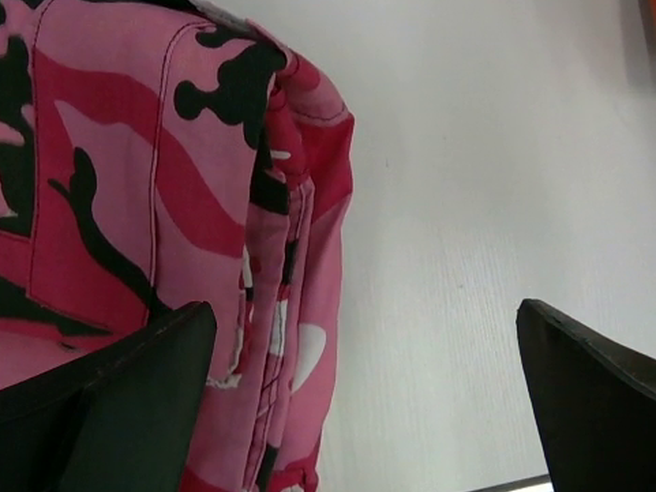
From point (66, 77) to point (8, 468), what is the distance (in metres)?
0.18

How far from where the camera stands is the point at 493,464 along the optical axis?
1.420 feet

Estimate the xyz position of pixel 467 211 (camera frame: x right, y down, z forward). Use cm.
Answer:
(11.7, -2.9, 44.2)

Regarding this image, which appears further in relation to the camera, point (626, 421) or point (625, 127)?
point (625, 127)

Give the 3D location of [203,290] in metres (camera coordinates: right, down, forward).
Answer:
(-0.050, 0.018, 0.221)

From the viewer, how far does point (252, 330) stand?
269 millimetres

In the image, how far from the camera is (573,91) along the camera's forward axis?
0.46 m

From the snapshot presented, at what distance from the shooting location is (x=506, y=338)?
0.44 metres

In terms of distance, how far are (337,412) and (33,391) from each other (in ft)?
1.15

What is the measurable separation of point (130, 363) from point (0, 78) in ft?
0.61

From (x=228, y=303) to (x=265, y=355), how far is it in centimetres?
5.7

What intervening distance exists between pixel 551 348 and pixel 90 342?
0.744 ft

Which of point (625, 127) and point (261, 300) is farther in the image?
point (625, 127)

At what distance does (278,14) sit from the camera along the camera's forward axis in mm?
431

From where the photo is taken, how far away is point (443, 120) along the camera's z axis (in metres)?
0.44

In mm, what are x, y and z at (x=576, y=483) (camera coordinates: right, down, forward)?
(51, 48, 105)

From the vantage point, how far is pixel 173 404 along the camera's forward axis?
123 millimetres

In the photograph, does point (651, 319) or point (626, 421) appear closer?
point (626, 421)

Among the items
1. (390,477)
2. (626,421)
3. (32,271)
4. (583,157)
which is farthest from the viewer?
(583,157)

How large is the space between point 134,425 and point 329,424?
33.4 centimetres

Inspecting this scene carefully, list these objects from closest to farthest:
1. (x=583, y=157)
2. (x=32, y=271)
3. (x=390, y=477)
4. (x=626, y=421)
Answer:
1. (x=626, y=421)
2. (x=32, y=271)
3. (x=390, y=477)
4. (x=583, y=157)

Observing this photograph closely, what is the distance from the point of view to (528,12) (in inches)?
18.09

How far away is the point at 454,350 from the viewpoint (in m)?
0.43
